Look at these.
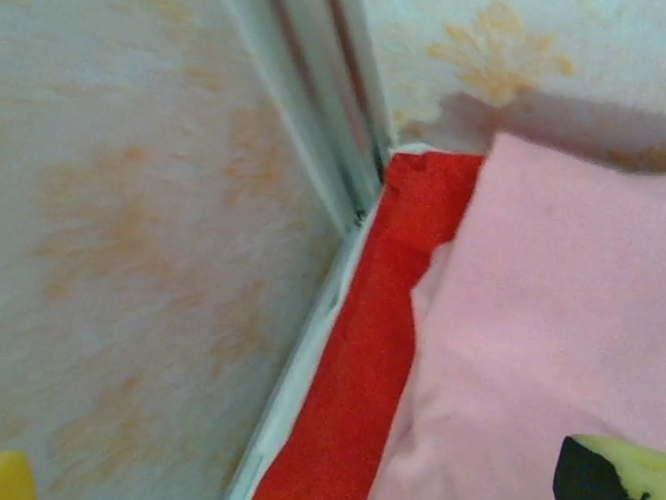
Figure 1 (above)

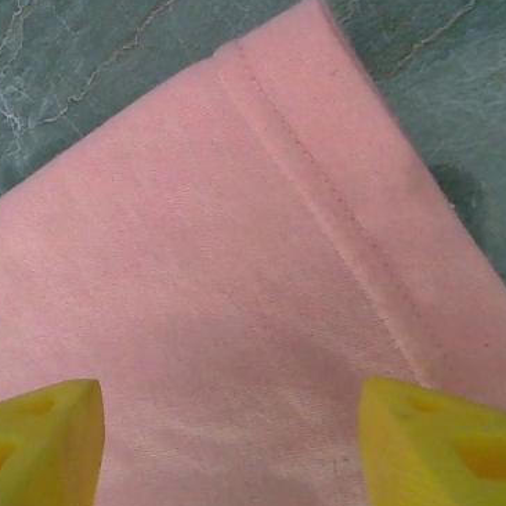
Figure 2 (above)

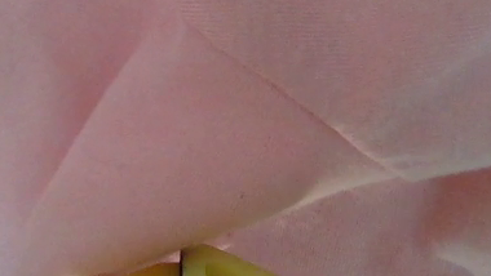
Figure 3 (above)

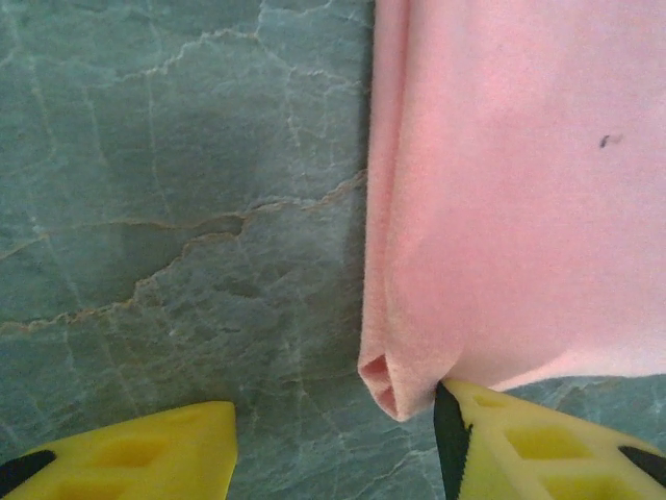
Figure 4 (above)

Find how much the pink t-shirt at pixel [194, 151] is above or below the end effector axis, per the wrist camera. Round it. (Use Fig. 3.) Up 2 cm
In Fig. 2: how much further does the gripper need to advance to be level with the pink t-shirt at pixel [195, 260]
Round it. 3 cm
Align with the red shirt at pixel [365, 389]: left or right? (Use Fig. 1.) Right
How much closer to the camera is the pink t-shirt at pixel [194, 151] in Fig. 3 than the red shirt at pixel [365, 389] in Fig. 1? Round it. 12 cm
